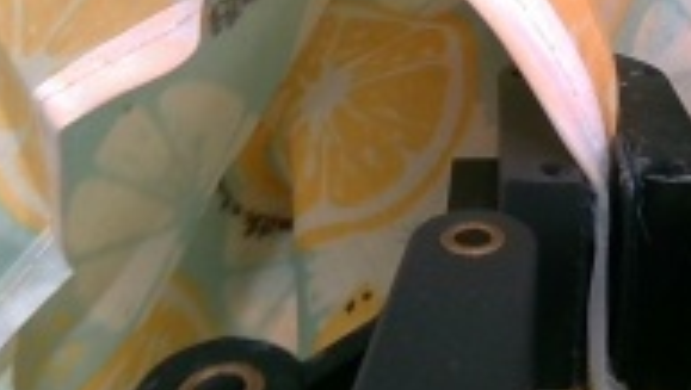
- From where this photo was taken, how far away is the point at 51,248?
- 12.1 centimeters
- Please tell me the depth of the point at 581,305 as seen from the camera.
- 8.4 centimeters
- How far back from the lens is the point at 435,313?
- 6.6 centimeters
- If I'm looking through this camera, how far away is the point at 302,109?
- 14.3 centimeters
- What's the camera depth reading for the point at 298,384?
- 6.4 centimeters
